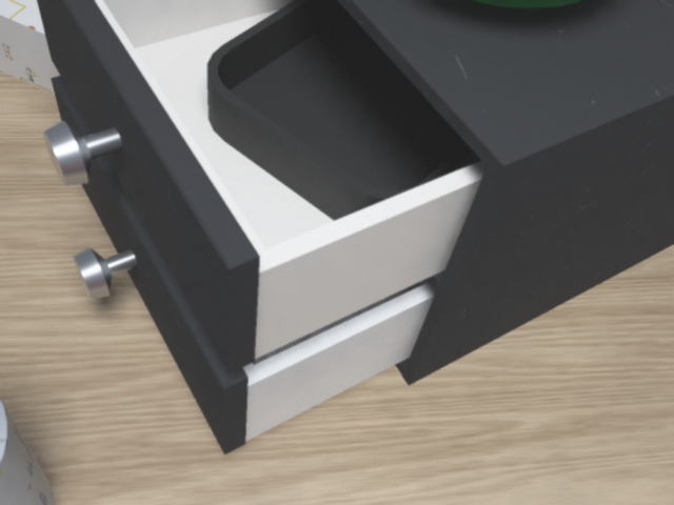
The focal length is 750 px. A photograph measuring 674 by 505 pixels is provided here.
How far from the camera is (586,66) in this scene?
31.5 centimetres

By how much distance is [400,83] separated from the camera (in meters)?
0.419

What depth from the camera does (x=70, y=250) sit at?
1.474ft

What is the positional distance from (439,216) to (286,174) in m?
0.089

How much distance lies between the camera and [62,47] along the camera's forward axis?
360 millimetres

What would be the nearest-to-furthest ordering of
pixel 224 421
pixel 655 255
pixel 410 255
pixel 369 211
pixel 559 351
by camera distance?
pixel 369 211, pixel 410 255, pixel 224 421, pixel 559 351, pixel 655 255

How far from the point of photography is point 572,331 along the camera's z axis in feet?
1.497

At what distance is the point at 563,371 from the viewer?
17.29 inches

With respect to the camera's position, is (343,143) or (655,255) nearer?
(343,143)

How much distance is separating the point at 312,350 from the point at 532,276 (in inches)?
5.00

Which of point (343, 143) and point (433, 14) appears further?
point (343, 143)

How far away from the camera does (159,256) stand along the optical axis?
35.1 centimetres

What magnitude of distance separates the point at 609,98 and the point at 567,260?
0.121 m

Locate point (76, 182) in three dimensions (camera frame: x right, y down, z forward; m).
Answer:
(-0.110, -0.029, 0.314)

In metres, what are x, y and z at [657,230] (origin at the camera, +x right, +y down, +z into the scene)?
(0.197, -0.013, 0.458)

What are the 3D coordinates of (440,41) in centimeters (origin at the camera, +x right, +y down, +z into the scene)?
(4.3, -8.9, 31.4)

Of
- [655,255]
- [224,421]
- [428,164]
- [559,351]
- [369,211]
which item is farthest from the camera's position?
[655,255]

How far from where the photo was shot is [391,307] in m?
0.366

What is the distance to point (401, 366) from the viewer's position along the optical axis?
0.422 m

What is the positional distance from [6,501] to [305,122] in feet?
0.735

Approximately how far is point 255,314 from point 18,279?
0.714 ft

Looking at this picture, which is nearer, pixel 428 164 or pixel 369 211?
pixel 369 211

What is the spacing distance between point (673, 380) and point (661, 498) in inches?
2.97
